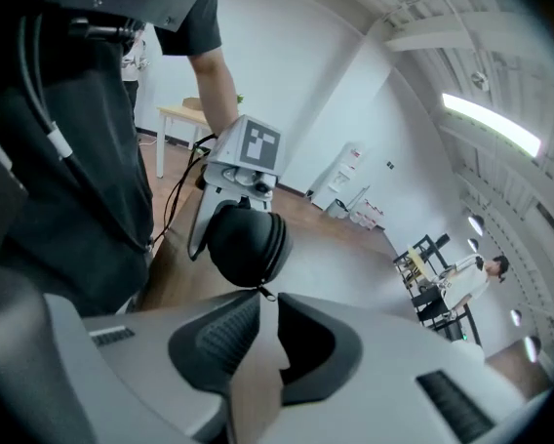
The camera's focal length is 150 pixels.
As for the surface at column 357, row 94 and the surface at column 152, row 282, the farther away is the surface at column 357, row 94.
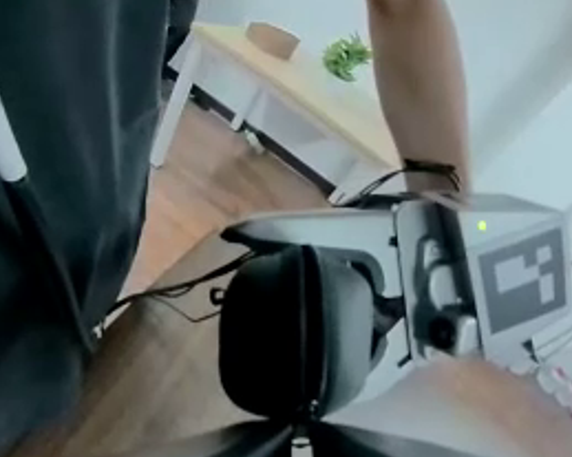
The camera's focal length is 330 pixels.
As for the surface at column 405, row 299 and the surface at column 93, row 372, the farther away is the surface at column 93, row 372.
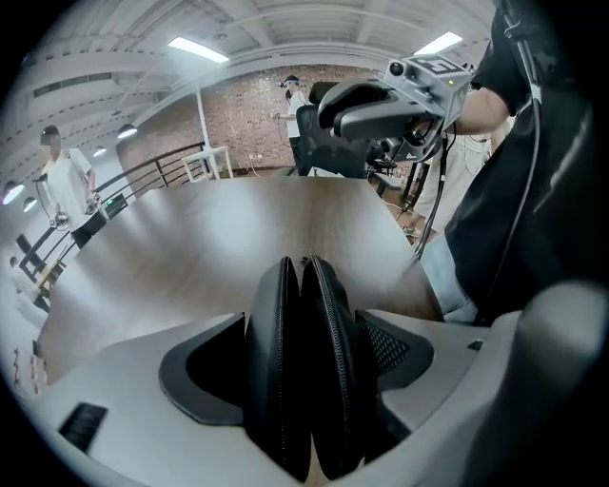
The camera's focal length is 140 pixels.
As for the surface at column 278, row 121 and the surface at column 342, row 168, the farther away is the surface at column 278, row 121.
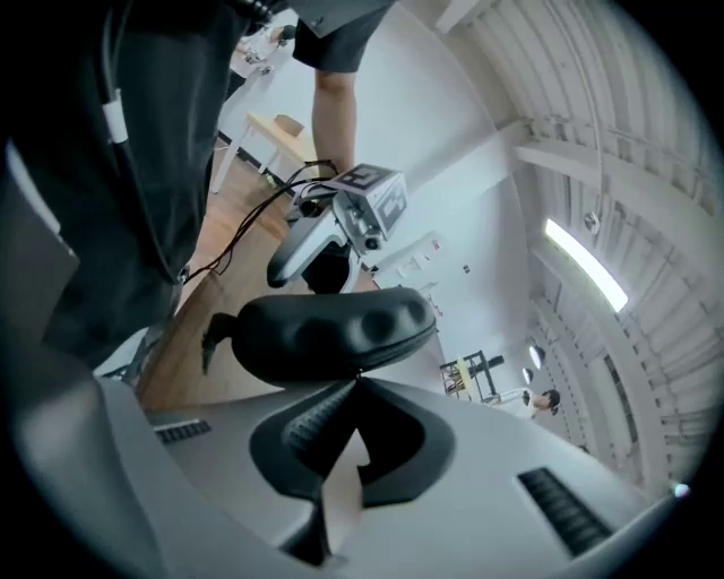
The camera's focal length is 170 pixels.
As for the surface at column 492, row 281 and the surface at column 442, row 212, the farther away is the surface at column 492, row 281.
